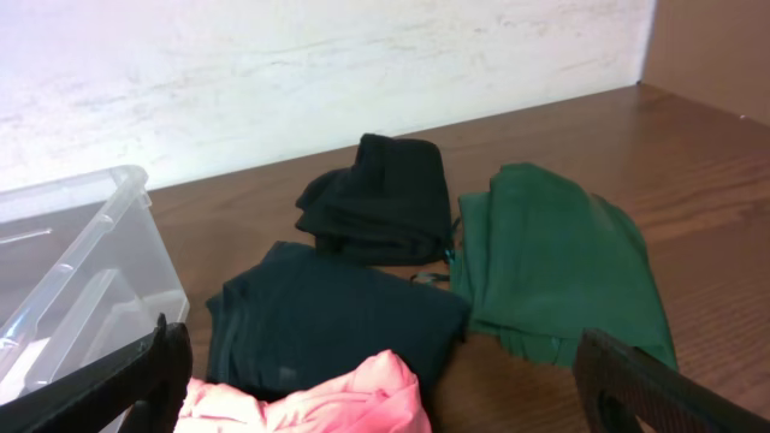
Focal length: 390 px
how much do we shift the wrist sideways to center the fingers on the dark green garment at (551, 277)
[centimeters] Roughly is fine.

Right 11 centimeters.

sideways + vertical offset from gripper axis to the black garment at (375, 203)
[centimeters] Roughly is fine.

Left 1 centimeter; down 7 centimeters.

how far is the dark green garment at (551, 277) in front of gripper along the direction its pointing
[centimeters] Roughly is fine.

15 centimeters.

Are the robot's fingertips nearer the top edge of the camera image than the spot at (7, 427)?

Yes.

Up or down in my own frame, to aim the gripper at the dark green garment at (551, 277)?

Down.

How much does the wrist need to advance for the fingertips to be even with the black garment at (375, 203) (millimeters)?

257 millimeters.

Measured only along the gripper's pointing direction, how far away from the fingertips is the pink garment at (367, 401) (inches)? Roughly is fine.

3 inches.

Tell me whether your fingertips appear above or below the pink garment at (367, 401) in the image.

The fingertips appear above the pink garment at (367, 401) in the image.

